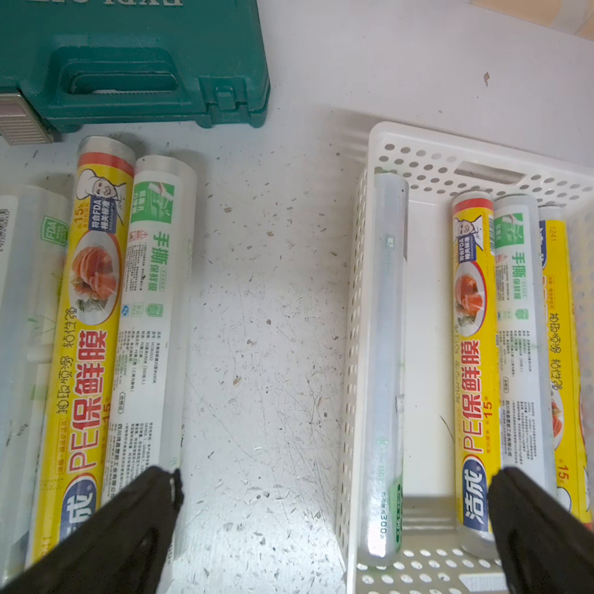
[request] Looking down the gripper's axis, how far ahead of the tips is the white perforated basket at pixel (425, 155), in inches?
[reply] Around 10.0 in forward.
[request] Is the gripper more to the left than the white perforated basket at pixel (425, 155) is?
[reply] yes
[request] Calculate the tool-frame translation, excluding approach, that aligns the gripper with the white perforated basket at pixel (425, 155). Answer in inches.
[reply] The in-plane displacement from the gripper axis to the white perforated basket at pixel (425, 155) amounts to 3.2 in right and 2.3 in up.
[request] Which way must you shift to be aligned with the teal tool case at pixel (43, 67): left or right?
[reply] It's left for the teal tool case at pixel (43, 67).
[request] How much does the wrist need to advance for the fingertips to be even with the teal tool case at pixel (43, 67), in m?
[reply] About 0.241 m along the axis.
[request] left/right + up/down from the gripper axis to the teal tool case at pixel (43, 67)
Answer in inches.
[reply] The in-plane displacement from the gripper axis to the teal tool case at pixel (43, 67) amounts to 8.8 in left and 4.7 in up.
